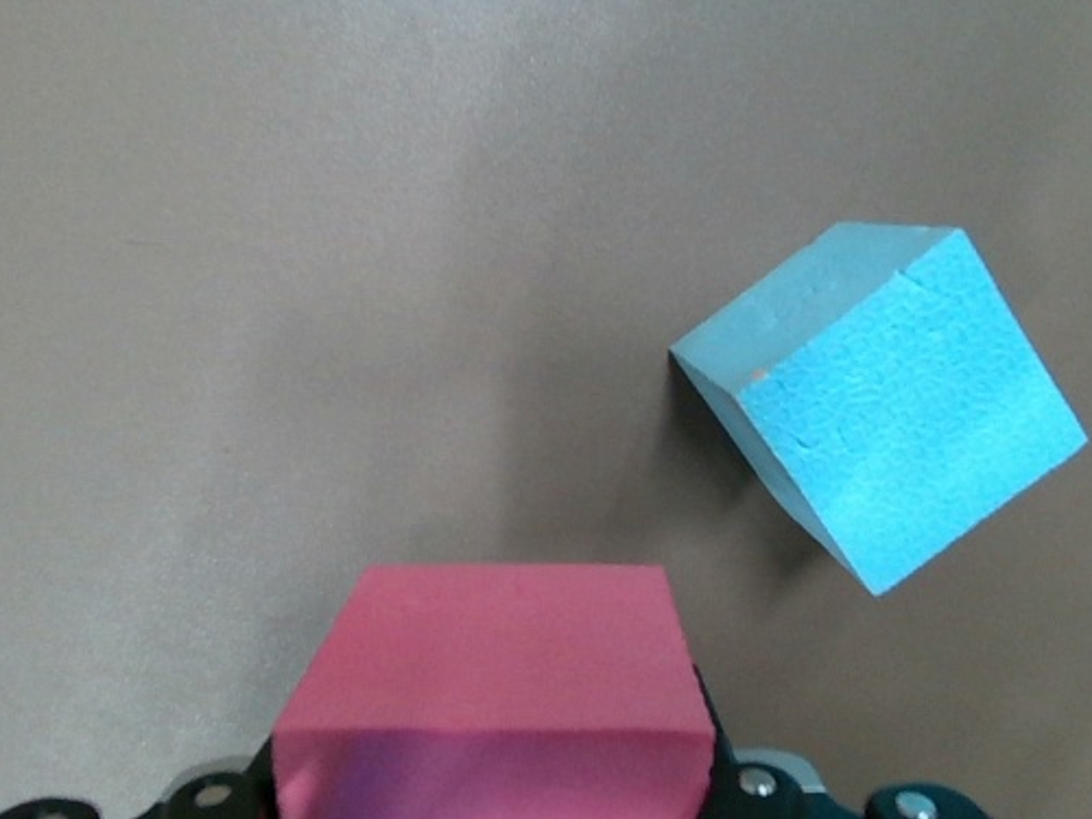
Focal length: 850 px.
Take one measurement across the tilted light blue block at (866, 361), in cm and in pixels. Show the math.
Physical size ≈ 8.0 cm
Edge pixels: (791, 258), (982, 519)
Size in the image = √((982 − 791)² + (519 − 258)²) = 323 px
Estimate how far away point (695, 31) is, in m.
0.217
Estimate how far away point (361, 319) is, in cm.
22.6
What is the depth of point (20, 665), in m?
0.239
